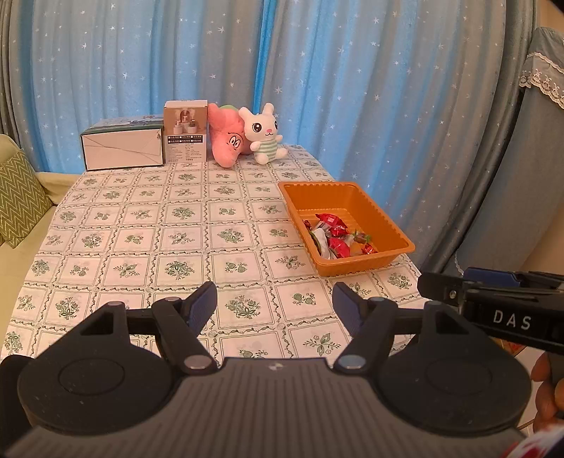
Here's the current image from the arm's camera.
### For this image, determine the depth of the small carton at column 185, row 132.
28.9 inches

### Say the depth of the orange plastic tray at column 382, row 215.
21.4 inches

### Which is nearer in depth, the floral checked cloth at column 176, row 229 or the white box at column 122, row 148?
the floral checked cloth

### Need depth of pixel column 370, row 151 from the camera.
41.5 inches

